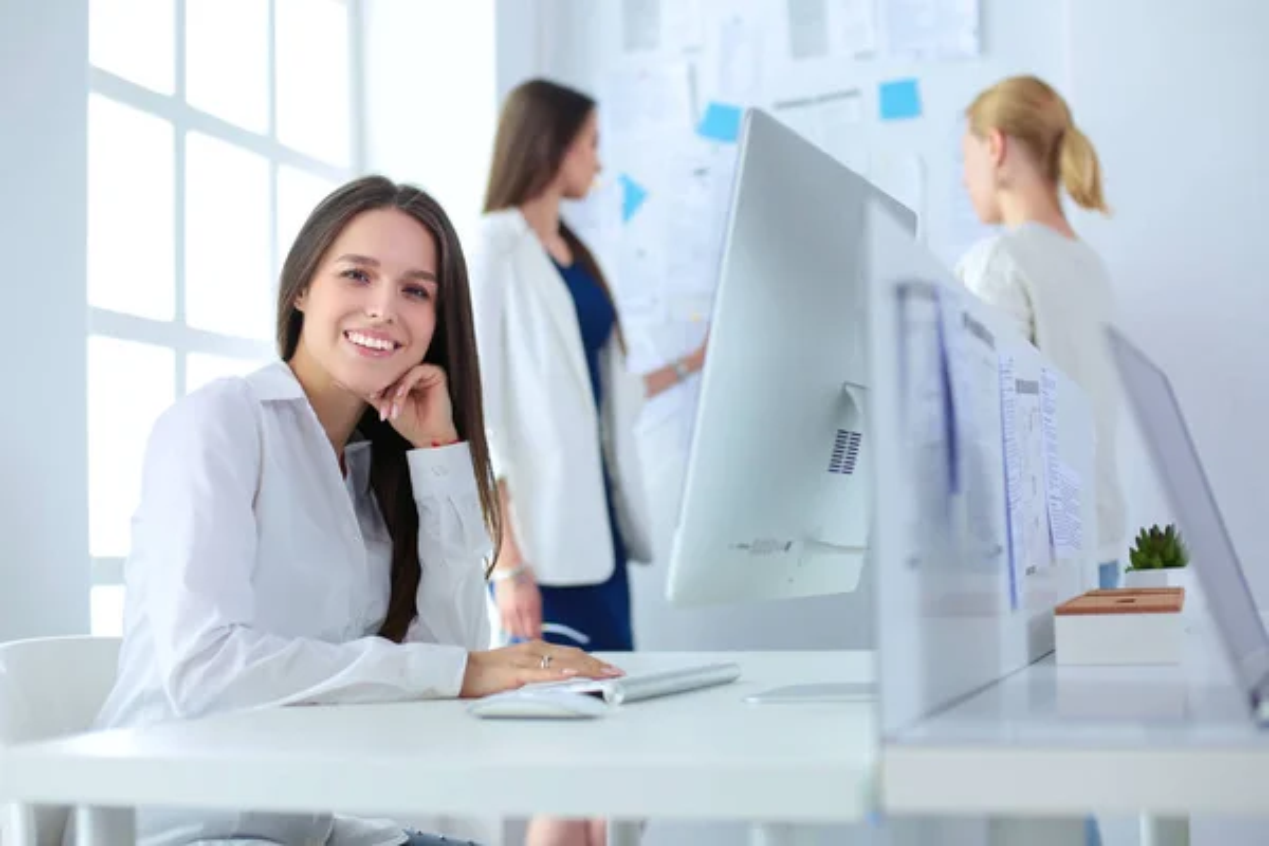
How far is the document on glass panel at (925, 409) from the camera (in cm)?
92.4
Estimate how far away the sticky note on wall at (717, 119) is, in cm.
388.3
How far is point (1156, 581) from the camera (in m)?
2.360
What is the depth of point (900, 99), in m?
3.748
